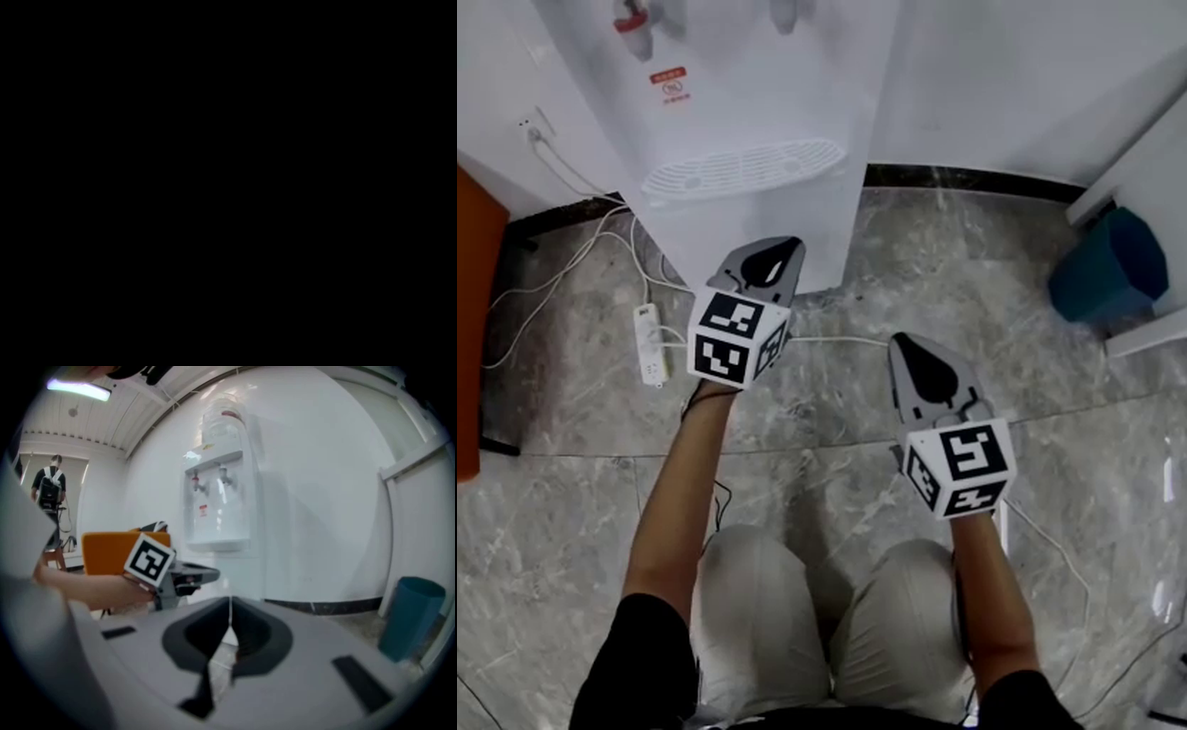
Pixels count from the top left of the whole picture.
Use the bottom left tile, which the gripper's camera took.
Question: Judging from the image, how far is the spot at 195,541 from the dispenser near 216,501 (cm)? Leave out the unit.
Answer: 16.0

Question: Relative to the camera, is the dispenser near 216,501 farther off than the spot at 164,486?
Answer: No

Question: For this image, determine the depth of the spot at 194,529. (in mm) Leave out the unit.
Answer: 399

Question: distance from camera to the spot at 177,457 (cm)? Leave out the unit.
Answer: 83.0

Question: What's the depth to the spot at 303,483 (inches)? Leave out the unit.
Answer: 16.9

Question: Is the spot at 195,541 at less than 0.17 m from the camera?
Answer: No

